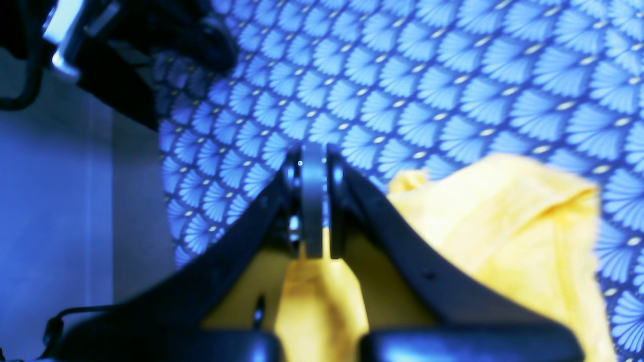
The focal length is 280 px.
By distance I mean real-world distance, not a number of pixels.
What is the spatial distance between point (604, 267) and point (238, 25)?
29.8 centimetres

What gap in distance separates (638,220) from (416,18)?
0.17 metres

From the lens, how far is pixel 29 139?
1.16m

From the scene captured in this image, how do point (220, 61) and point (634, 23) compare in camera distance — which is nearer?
point (634, 23)

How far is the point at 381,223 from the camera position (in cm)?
7.2

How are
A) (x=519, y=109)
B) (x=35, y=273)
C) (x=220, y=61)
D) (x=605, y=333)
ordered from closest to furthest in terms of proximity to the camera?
(x=605, y=333) < (x=519, y=109) < (x=220, y=61) < (x=35, y=273)

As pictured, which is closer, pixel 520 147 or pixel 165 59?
pixel 520 147

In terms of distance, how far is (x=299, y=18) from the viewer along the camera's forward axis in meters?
0.22

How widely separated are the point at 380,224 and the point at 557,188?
129mm

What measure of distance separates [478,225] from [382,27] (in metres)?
0.15

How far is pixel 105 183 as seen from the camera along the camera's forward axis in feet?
4.33

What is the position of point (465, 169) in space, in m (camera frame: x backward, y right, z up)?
(-0.160, 0.083, 0.007)

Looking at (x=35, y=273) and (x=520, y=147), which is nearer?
(x=520, y=147)

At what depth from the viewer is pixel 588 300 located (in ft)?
0.43

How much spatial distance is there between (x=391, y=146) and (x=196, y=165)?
0.15 metres

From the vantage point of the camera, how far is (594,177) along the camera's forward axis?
141 millimetres

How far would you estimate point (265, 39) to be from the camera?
0.750 ft

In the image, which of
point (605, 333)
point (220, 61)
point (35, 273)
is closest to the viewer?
point (605, 333)

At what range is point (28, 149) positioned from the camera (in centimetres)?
113.7

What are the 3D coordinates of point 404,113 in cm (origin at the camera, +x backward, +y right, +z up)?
(-18.0, 5.3, 4.4)

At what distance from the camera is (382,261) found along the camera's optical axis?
0.216 ft

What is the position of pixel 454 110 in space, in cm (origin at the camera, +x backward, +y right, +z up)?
(-17.0, 8.1, 4.4)

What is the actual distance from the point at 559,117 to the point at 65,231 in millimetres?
1551
